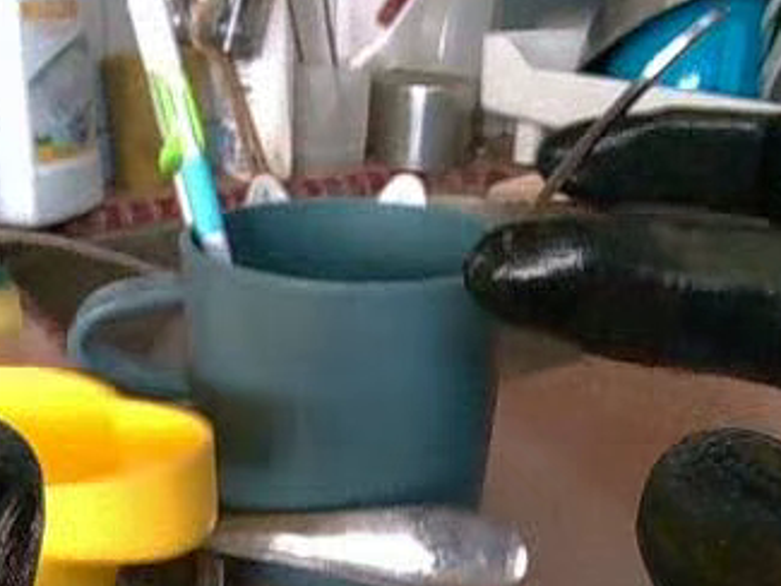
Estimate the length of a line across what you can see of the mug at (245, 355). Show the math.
True size: about 10.3 cm
Edges: (75, 360), (493, 350)
Apparent size = sqrt((493 - 75)^2 + (360 - 350)^2) = 418 px
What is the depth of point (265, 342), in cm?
21.8
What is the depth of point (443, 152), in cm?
74.5
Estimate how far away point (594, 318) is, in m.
0.182
